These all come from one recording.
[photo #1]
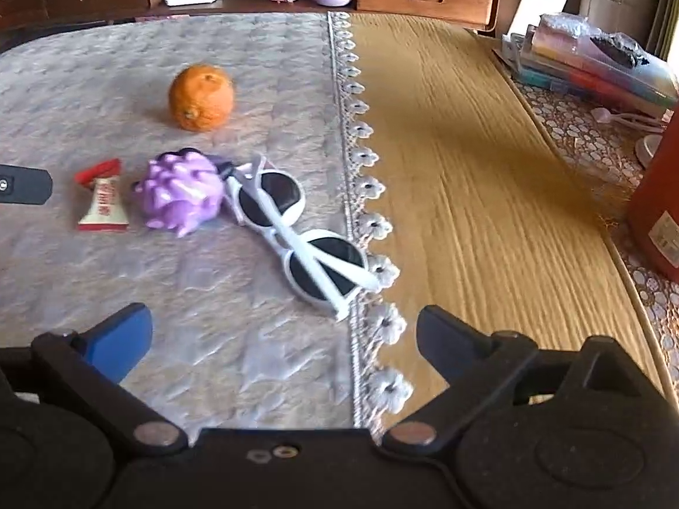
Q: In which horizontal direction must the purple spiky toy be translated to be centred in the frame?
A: Right
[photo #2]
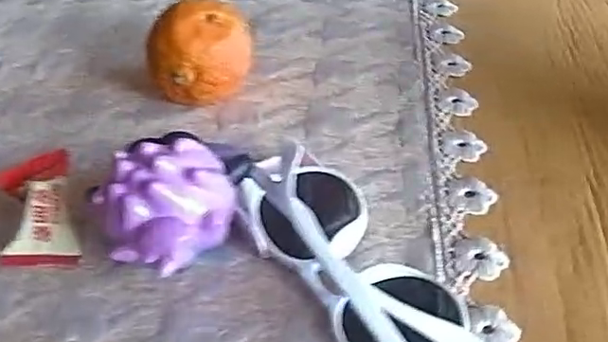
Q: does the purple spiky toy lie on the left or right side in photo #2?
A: Left
